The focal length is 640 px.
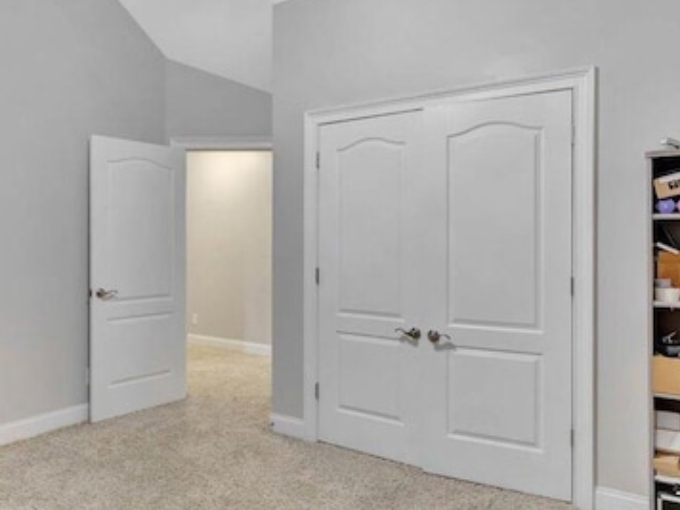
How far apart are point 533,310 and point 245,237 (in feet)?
14.3

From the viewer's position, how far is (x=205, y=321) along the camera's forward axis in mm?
7367

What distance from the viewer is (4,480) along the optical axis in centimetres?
326

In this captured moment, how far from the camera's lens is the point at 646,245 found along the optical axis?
260 centimetres

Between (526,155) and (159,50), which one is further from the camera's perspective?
(159,50)

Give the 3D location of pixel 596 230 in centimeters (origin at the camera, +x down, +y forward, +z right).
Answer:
(-11, 299, 118)

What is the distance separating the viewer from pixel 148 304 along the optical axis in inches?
182

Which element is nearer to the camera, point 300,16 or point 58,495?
point 58,495

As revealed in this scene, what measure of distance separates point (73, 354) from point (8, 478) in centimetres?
110

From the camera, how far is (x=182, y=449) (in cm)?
376

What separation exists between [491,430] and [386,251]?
1.12 meters

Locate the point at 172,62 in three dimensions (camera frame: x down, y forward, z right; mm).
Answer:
(-1478, 4895, -1285)

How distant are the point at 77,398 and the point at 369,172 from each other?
249cm

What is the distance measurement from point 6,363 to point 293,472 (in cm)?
192

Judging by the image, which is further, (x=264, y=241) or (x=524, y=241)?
(x=264, y=241)

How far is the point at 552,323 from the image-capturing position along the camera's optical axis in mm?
3104

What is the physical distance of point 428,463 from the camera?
3490mm

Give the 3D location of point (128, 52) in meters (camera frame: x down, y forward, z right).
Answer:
(-1.46, 4.59, -1.53)

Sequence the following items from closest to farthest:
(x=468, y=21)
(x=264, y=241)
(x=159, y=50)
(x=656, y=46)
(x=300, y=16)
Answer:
(x=656, y=46) → (x=468, y=21) → (x=300, y=16) → (x=159, y=50) → (x=264, y=241)

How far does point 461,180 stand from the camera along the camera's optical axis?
3366 millimetres

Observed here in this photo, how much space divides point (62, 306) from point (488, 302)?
2.74 m

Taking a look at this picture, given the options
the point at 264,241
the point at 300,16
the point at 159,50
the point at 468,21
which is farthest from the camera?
the point at 264,241

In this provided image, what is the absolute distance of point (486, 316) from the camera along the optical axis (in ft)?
10.8
